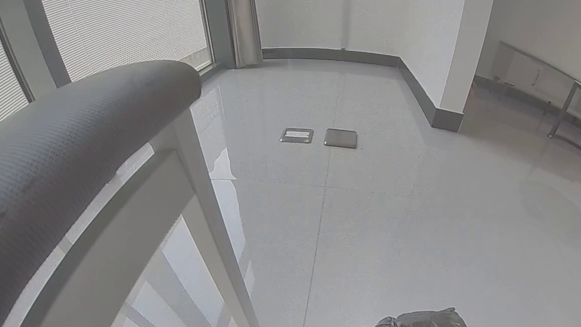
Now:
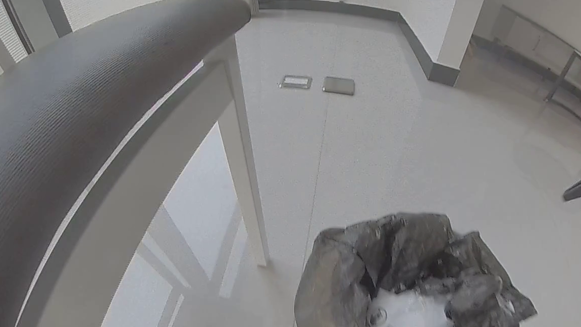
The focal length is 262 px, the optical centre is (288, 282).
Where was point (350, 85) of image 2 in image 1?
[352, 137]
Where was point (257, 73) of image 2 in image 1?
[257, 126]
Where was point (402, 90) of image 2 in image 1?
[405, 139]
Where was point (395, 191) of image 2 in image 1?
[402, 255]
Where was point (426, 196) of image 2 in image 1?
[436, 259]
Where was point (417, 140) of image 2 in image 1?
[424, 195]
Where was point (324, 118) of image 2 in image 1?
[325, 175]
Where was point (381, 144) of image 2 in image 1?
[386, 201]
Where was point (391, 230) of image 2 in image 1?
out of view
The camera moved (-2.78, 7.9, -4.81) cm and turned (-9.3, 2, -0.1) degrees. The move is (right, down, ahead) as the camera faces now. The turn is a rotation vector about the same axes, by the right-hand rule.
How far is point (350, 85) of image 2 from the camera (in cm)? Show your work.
Same point in image 1: (352, 137)
Lens distortion: too large to triangulate
Depth ≈ 87.1 cm
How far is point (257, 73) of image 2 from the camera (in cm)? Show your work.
Same point in image 1: (257, 126)
Lens distortion: too large to triangulate
Depth ≈ 91.8 cm
